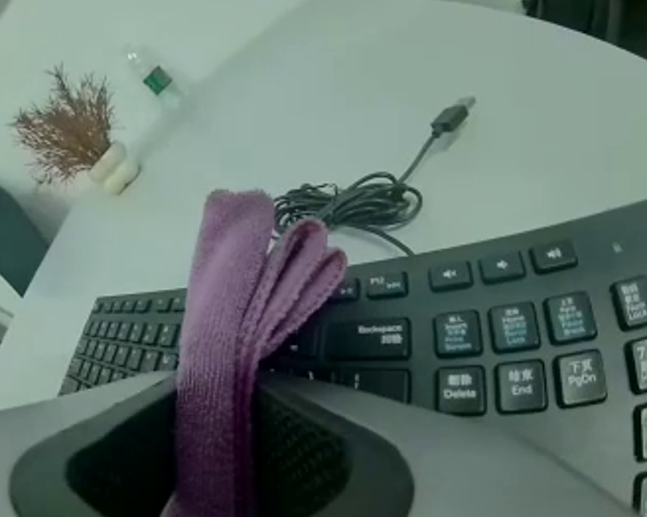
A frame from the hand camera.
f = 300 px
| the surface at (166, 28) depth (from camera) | 55.7cm |
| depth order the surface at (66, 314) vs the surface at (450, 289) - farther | The surface at (66, 314) |
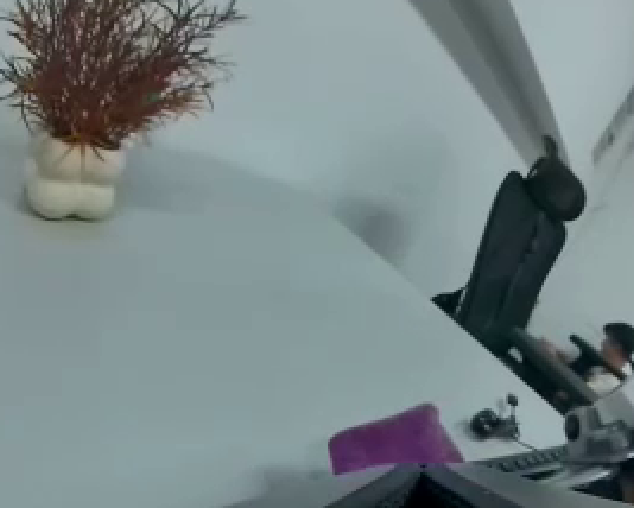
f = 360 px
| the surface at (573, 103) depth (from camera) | 125.5cm |
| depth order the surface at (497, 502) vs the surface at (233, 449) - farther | The surface at (233, 449) |
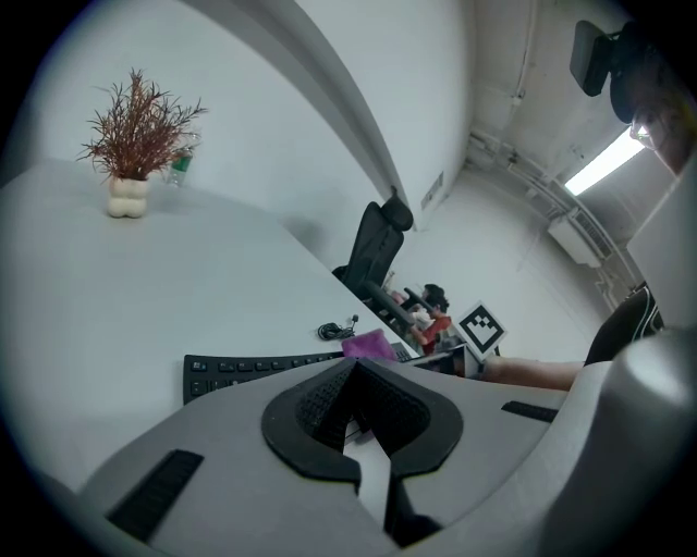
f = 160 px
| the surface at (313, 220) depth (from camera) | 107.8cm |
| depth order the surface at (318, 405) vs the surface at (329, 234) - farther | The surface at (329, 234) |
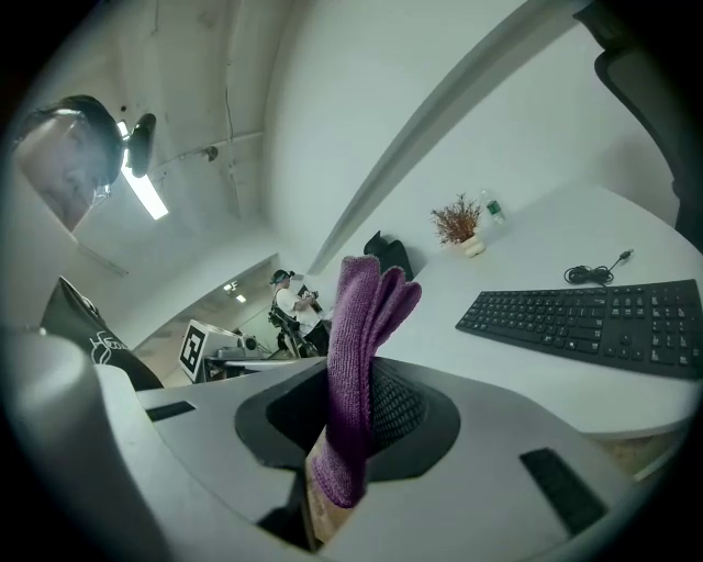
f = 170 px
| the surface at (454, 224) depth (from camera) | 60.6cm |
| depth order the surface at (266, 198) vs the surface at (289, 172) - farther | The surface at (266, 198) |
